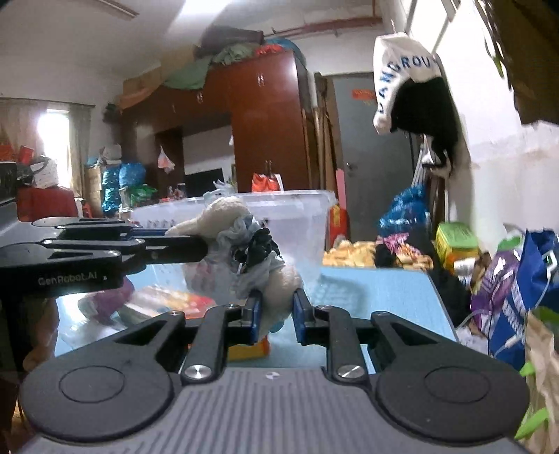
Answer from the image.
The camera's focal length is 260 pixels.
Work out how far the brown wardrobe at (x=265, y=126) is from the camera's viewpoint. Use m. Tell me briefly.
Somewhere near 2.50 meters.

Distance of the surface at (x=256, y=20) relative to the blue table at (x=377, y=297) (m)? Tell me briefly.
My estimate is 3.63 meters.

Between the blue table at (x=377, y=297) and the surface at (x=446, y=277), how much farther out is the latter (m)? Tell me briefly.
Just about 0.55 meters.

